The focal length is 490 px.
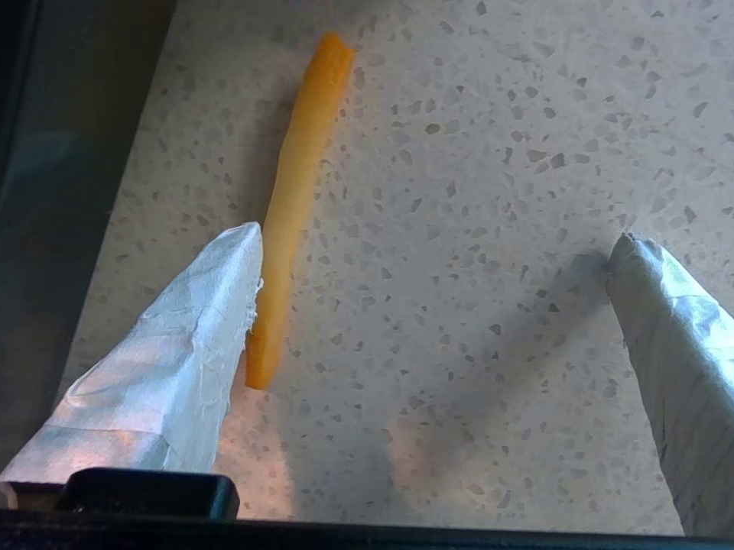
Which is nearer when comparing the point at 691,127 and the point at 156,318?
the point at 156,318

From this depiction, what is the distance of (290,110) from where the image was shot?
127mm

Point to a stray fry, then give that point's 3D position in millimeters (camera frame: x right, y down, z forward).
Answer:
(292,206), at (-19, -18, 130)

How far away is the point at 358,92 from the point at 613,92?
62mm

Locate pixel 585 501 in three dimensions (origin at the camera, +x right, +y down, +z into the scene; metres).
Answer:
(0.065, 0.068, 0.143)

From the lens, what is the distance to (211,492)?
0.203 ft

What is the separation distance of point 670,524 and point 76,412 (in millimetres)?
158

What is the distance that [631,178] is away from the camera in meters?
0.119

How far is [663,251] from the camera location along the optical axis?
103mm

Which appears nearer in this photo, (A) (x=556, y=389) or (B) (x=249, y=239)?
(B) (x=249, y=239)

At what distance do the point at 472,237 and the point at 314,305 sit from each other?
1.87 inches

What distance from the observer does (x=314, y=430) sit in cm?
15.0

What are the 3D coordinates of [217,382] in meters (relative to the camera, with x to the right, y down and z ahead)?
(-0.028, 0.020, 0.093)

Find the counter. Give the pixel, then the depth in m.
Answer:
(509,153), 0.122 m

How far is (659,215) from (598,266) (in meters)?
0.019

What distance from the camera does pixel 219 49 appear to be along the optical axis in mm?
126

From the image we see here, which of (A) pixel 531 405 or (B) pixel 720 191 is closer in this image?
(B) pixel 720 191

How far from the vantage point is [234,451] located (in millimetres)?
156

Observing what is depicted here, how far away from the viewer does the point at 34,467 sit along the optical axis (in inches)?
2.61
